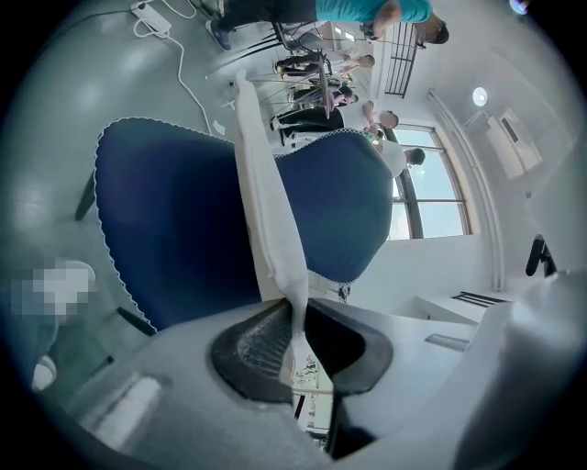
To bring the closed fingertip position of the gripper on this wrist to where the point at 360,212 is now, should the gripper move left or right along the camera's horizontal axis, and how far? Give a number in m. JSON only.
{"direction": "right", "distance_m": 0.180}

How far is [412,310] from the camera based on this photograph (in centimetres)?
204.8

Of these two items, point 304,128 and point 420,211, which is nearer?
point 304,128

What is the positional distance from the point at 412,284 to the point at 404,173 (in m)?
2.542

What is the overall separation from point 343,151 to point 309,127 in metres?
1.593

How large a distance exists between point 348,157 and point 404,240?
287.6cm

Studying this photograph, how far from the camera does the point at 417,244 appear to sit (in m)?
2.227

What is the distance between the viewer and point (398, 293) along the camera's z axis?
219.3 cm

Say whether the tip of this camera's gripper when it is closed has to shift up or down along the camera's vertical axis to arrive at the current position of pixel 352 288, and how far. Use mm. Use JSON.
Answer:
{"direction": "down", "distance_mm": 1017}

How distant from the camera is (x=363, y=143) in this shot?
0.282 meters

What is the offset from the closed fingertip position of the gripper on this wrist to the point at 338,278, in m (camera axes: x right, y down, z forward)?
(0.133, 0.095, 0.314)

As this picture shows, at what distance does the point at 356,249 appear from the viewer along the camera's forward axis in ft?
1.345

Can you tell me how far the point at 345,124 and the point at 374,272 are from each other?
8.025 feet

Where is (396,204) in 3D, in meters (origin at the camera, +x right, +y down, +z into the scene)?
(2.312, -0.647, 2.719)

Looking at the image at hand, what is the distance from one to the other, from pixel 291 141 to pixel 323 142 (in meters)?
1.750

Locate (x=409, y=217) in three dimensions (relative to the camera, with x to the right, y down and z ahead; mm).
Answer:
(2525, -342, 2549)

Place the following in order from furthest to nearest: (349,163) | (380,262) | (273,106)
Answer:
(380,262), (273,106), (349,163)

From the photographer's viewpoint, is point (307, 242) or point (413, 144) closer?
point (307, 242)

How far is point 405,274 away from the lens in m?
2.213

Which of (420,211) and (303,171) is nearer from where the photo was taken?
(303,171)

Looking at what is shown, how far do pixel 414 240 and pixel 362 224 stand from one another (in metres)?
2.868

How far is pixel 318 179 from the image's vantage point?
338 mm

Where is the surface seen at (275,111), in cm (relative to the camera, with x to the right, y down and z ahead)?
(-24.5, -151.9, 140.5)

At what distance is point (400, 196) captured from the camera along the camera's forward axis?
8.818 ft

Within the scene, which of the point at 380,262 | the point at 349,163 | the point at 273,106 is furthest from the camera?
the point at 380,262

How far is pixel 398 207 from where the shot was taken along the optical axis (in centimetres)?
270.1

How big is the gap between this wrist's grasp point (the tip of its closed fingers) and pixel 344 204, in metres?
0.309
